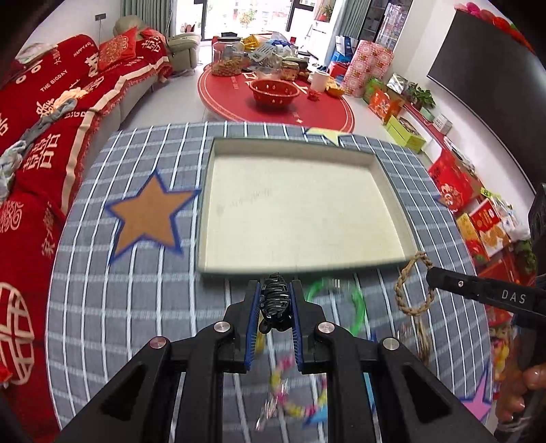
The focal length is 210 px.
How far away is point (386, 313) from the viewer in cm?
22.7

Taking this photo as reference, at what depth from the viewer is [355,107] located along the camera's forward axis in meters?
1.807

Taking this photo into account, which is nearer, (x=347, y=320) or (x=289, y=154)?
(x=347, y=320)

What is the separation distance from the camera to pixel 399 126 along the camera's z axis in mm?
1485

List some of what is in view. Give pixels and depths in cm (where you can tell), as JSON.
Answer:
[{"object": "checked table", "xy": [119, 290], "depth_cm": 18.8}, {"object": "red sofa", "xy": [62, 136]}]

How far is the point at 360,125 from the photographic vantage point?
1591mm

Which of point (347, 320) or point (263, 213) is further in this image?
point (263, 213)

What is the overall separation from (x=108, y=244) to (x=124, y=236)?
2.7cm

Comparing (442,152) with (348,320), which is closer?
(348,320)

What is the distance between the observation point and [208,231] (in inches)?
9.57

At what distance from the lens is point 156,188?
0.869ft

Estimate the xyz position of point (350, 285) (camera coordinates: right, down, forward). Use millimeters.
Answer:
(92, 63, 240)

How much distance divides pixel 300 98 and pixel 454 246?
76.4 cm

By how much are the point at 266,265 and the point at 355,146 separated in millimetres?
329

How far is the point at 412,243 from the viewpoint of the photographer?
26.1 centimetres

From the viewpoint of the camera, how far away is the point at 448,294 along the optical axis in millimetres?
254

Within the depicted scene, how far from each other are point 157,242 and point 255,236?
0.121 metres

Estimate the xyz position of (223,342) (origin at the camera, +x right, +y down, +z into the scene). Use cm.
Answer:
(-2.0, 4.2, 7.2)
